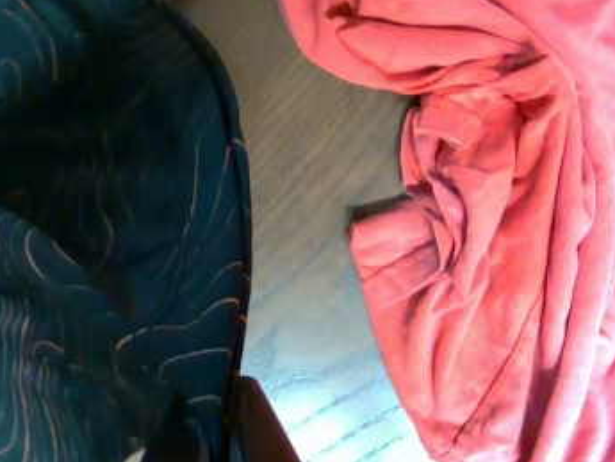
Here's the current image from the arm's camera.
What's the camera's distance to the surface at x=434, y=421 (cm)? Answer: Relative to the camera, the surface at x=434, y=421 sits at a depth of 33.3 cm.
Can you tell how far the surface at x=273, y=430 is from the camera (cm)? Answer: The surface at x=273, y=430 appears at a camera distance of 7.5 cm.
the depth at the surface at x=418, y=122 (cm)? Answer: The depth at the surface at x=418, y=122 is 30.1 cm.
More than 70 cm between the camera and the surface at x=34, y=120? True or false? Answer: False.
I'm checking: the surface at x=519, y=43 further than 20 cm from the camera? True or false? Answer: True.
